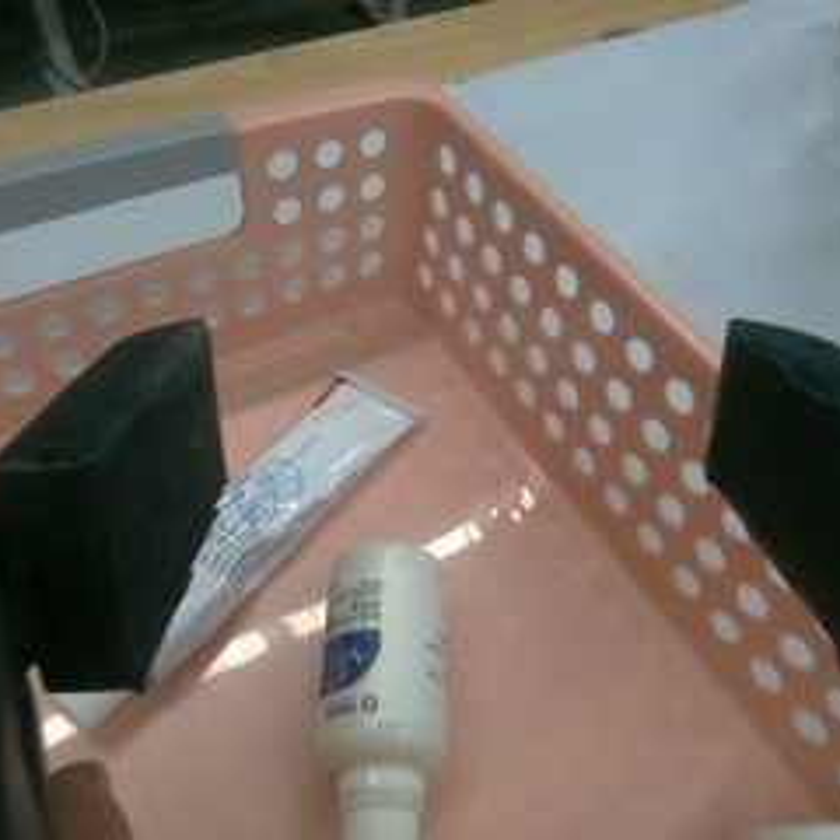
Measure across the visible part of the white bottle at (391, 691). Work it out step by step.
Actual size ≈ 2.9 cm
Edges: (323, 691), (446, 691)
Apparent size = 446 - 323 = 123 px
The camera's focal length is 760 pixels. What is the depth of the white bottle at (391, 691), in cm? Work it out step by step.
Depth = focal length * actual size / apparent size = 760 * 2.9 / 123 = 17.9 cm
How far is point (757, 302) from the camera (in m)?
0.312
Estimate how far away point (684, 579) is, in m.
0.208
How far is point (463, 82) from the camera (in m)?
0.392
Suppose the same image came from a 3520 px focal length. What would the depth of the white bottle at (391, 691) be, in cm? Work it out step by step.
Depth = focal length * actual size / apparent size = 3520 * 2.9 / 123 = 83.0 cm
